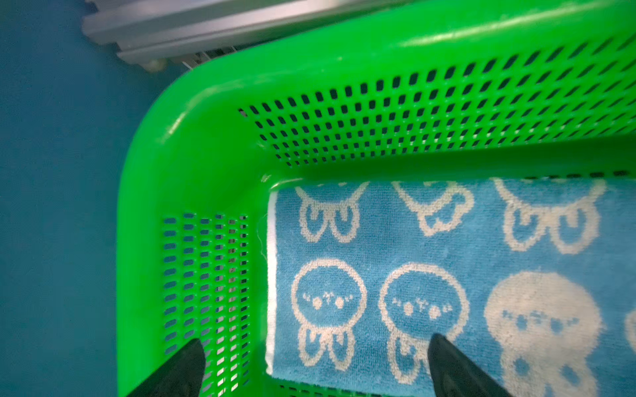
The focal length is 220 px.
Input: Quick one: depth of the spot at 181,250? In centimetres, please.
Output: 14.0 cm.
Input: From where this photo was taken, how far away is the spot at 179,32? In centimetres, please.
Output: 14.3 cm.
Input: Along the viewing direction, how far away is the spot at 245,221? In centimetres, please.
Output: 19.3 cm.
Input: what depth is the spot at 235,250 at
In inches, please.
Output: 7.2 in.
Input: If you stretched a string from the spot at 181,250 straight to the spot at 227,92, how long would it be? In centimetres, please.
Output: 9.4 cm.
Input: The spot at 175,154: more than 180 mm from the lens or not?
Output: No.
